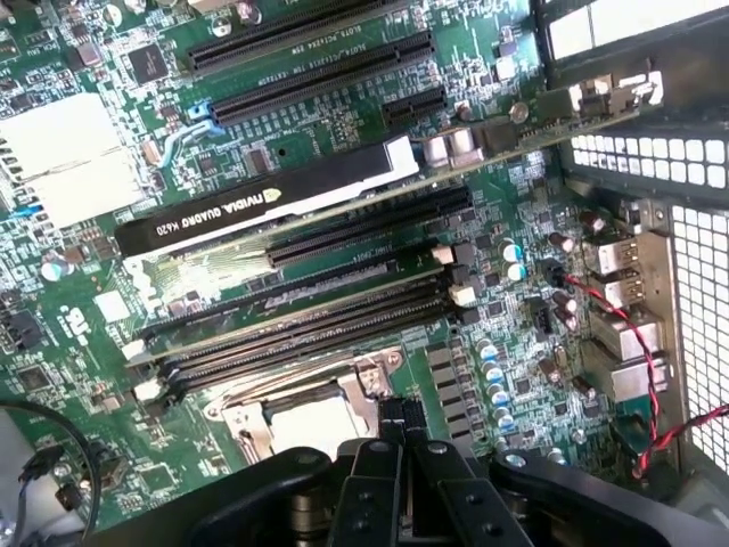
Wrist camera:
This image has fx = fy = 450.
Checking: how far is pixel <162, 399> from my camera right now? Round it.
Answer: Approx. 0.20 meters.
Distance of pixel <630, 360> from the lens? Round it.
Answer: Approx. 0.20 meters.
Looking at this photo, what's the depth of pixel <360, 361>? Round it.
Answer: Approx. 0.22 meters.
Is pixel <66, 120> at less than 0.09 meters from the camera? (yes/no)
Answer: No.
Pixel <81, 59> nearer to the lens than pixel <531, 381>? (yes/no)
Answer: Yes.
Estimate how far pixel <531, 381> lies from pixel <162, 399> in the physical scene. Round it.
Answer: Approx. 0.18 meters.
